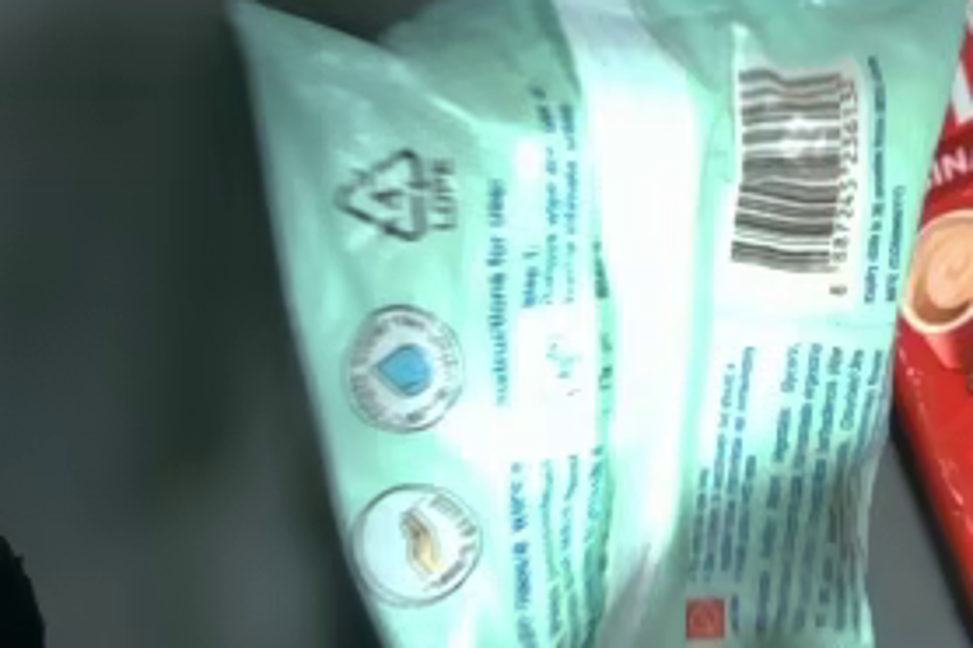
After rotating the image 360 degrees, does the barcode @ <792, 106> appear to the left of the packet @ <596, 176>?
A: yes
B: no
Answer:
B: no
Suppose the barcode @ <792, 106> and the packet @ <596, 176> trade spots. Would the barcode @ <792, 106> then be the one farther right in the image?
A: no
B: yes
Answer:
A: no
